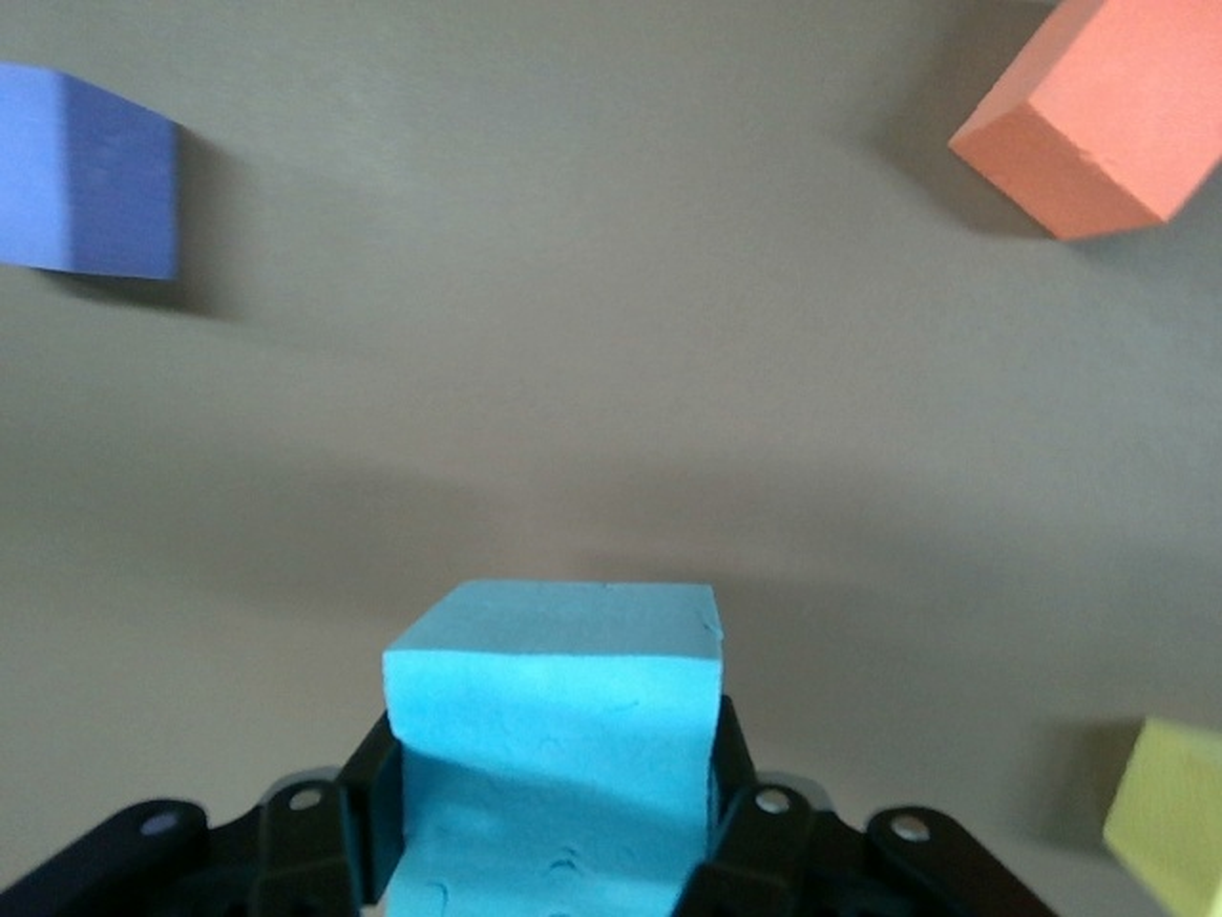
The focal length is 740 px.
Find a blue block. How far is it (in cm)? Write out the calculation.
Pixel: (86, 157)
Endpoints: (88, 85), (88, 272)
Span in pixels = 272 − 85 = 187 px
Physical span ≈ 6.0 cm
Distance from the camera = focal length × physical span ÷ span in pixels = 740 × 6.0 ÷ 187 = 23.7 cm
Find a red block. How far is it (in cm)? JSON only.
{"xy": [1096, 132], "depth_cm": 22.4}
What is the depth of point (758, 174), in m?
0.283
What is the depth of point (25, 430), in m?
0.308
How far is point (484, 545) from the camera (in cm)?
31.2
